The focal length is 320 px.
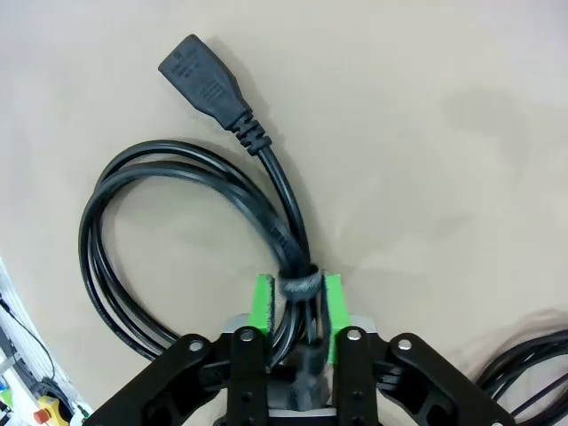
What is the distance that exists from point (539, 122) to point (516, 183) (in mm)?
33

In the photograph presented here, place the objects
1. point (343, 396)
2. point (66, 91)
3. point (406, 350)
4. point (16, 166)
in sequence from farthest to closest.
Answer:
point (16, 166) > point (66, 91) > point (406, 350) > point (343, 396)

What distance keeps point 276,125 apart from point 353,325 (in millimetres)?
92

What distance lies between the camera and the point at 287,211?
0.474 feet

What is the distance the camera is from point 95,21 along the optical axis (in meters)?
0.140

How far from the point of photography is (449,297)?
15.3 cm

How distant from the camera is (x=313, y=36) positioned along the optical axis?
0.126 metres

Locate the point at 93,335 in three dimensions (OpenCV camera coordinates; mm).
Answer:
(-162, 98, 227)

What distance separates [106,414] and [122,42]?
0.568ft

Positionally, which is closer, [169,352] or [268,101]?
[169,352]

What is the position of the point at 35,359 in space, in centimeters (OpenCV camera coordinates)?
(-63.6, 35.5, 58.2)

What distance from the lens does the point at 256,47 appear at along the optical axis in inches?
5.20

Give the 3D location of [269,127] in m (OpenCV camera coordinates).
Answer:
(-0.007, -0.042, 0.144)

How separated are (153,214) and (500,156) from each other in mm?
183

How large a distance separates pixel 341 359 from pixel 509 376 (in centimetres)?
14.5

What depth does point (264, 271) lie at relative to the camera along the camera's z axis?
0.554 ft

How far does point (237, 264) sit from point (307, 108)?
0.088 meters

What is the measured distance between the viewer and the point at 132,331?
0.199 metres

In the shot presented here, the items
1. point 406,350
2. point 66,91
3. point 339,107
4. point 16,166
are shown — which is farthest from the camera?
point 16,166

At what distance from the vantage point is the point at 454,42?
113 mm

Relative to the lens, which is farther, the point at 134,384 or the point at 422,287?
the point at 422,287

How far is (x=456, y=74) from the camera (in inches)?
4.64

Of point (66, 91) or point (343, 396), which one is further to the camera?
point (66, 91)
